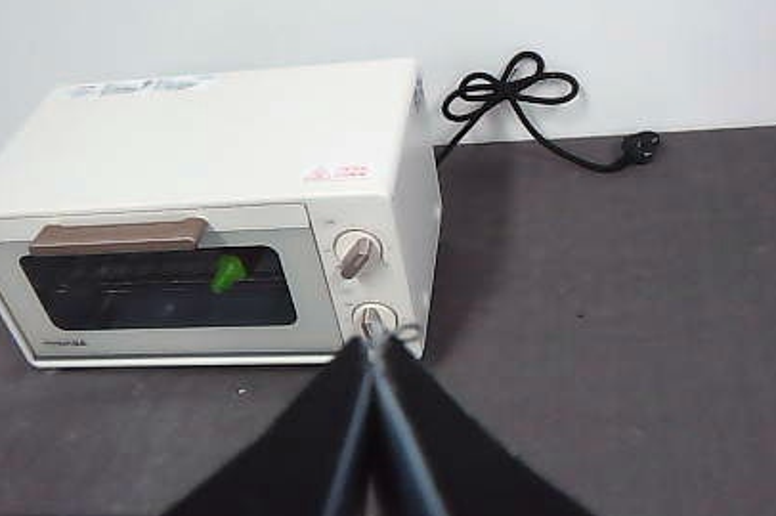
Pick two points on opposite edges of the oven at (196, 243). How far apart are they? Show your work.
Actual size: about 26.4 cm
Edge pixels: (183, 75), (206, 363)
Size in the image = sqrt((206 - 183)^2 + (363 - 75)^2) = 289 px
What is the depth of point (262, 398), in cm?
74.5
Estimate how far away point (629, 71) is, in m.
0.953
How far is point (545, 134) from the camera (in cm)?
101.3
